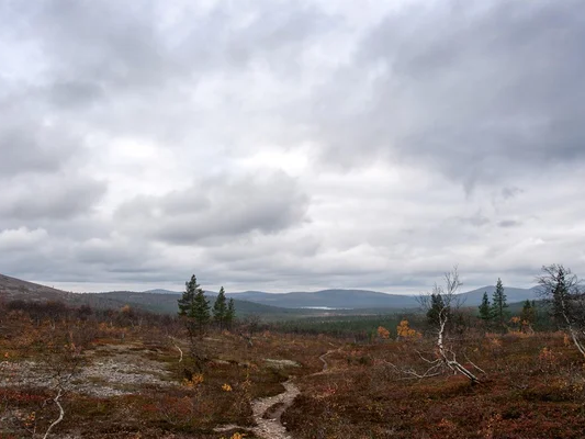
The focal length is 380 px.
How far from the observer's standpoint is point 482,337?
76.4 meters

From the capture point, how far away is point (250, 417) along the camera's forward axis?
3277 cm

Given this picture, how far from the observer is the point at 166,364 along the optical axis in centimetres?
5802

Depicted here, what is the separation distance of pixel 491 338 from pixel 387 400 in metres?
45.4

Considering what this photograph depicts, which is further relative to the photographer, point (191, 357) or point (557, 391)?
point (191, 357)

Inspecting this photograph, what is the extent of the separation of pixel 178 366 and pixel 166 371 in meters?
4.65

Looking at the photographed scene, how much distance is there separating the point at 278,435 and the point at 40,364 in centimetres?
3783

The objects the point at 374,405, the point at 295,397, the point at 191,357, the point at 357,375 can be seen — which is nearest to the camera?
the point at 374,405

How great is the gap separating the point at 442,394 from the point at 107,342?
6166 cm

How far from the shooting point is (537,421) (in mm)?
22400

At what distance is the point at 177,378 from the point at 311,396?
64.8 feet

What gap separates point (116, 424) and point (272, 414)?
1351 cm

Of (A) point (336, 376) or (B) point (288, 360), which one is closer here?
(A) point (336, 376)

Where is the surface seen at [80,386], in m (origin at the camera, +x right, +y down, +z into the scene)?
(-22.44, 17.78, 39.54)

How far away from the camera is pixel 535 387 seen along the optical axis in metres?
29.1

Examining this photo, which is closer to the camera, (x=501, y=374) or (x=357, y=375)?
(x=501, y=374)

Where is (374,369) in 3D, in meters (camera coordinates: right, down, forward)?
(12.36, 22.64, 56.86)

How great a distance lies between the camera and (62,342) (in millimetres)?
67093

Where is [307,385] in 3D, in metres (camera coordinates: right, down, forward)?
(2.03, 22.31, 50.37)

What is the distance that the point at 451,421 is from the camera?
83.3ft

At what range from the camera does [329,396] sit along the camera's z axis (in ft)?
134

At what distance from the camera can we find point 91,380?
141 feet

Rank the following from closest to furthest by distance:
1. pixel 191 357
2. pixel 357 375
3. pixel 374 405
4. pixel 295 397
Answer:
1. pixel 374 405
2. pixel 295 397
3. pixel 357 375
4. pixel 191 357
